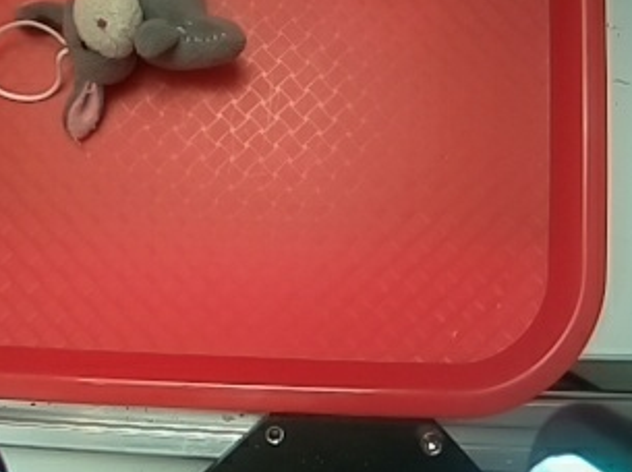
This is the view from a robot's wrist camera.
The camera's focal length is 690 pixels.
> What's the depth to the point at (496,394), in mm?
About 269 millimeters from the camera.
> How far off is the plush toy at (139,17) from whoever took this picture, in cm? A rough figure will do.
The depth is 27 centimeters.
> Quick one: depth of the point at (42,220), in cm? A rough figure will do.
It's roughly 28 centimeters from the lens.
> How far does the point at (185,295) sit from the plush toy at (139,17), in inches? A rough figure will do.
Around 5 inches, point to point.
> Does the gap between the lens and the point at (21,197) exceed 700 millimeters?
No.
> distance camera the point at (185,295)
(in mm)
It's roughly 281 millimeters from the lens.
